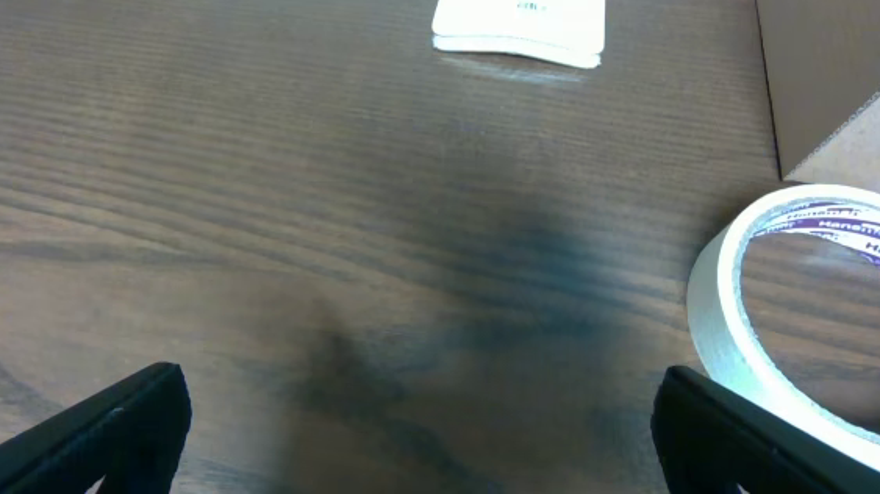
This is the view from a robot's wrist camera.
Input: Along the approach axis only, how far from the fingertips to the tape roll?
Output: 9.0 cm
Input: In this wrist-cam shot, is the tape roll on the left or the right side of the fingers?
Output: right
